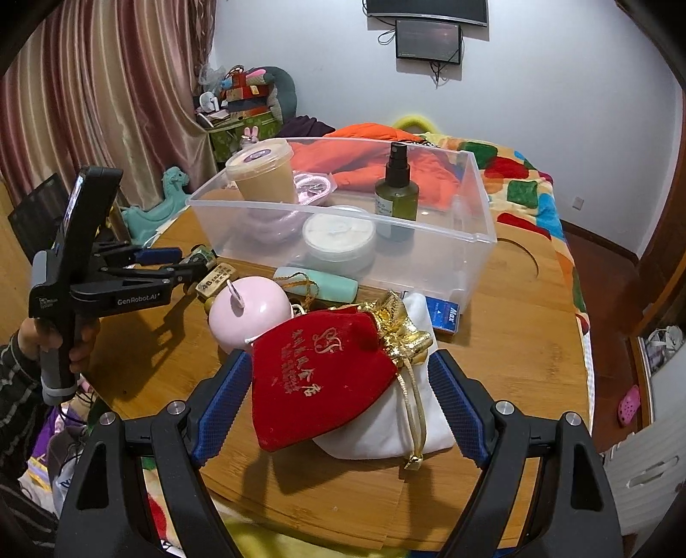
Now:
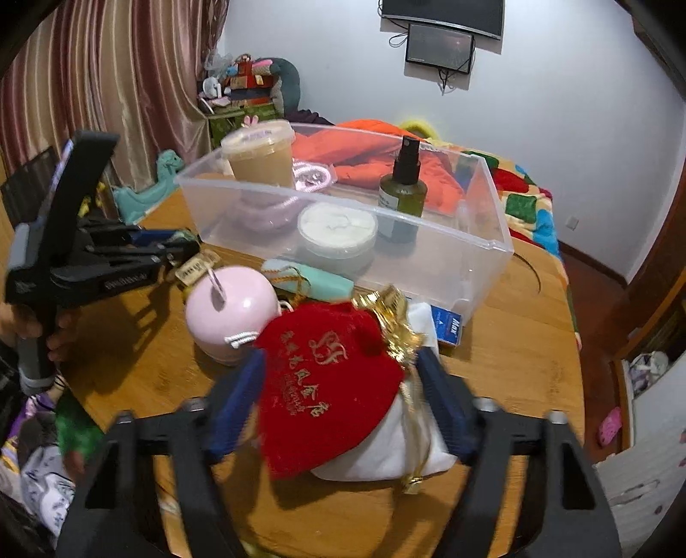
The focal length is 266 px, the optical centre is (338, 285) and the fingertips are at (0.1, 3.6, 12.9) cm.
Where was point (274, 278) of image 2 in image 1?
[285, 284]
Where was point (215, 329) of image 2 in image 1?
[236, 332]
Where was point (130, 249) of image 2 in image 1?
[142, 270]
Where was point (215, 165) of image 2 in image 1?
[221, 183]
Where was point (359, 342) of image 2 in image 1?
[355, 337]
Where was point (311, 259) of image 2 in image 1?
[317, 264]
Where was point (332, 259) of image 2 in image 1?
[336, 262]
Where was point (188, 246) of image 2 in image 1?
[196, 267]
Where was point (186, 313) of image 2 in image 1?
[209, 321]
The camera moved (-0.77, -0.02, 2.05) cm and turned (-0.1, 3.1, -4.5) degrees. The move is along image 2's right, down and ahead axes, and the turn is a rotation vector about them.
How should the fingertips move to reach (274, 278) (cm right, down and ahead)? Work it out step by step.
In image 1: (285, 284)
Lens distortion: small
Corrected for the turn = (285, 284) rotated by (0.1, -3.1, 4.5) degrees = (270, 279)
Shift in x = 270 − 274 = -4 px, too small to triangulate
Depth by eye ≈ 19.2 cm
Right of the camera = (x − centre x) × depth ÷ focal length = (274 − 338) × 19.2 ÷ 266 = -4.6 cm
Down from the camera = (y − centre y) × depth ÷ focal length = (278 − 285) × 19.2 ÷ 266 = -0.5 cm
Offset = (right, down, depth) − fingertips = (-4.6, -0.5, 19.2) − (0.1, 3.6, 12.9) = (-4.7, -4.1, 6.3) cm
Between the fingers? no
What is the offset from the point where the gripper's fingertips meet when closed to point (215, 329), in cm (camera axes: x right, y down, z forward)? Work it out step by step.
In image 1: (236, 332)
Lens distortion: small
Corrected for the turn = (236, 332) rotated by (0.1, -3.1, 4.5) degrees = (216, 324)
Shift in y = 324 − 329 = -5 px, too small to triangulate
Depth by eye ≈ 13.3 cm
Right of the camera ≈ -6.7 cm
Down from the camera ≈ 2.4 cm
Offset = (right, down, depth) − fingertips = (-6.7, 2.4, 13.3) − (0.1, 3.6, 12.9) = (-6.8, -1.2, 0.4) cm
Between the fingers? no
